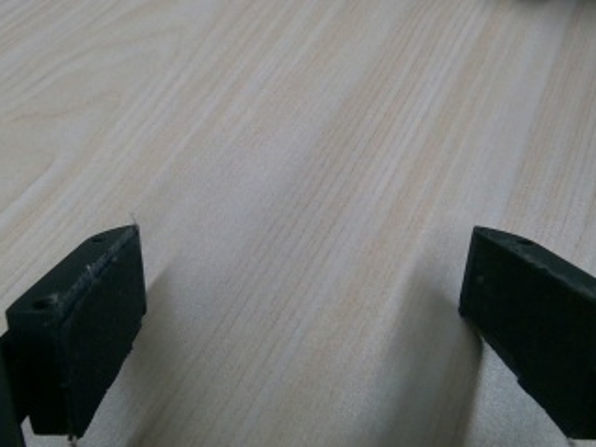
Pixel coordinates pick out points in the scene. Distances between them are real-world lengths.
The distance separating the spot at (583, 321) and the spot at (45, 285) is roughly 85 mm.
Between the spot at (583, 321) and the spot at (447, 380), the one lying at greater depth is the spot at (447, 380).
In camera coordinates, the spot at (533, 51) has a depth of 156 mm.
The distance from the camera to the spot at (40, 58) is 140 mm.
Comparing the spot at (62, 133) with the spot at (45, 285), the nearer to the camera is the spot at (45, 285).
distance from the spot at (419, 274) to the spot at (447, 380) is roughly 27 mm
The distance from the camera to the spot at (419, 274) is 111 mm.
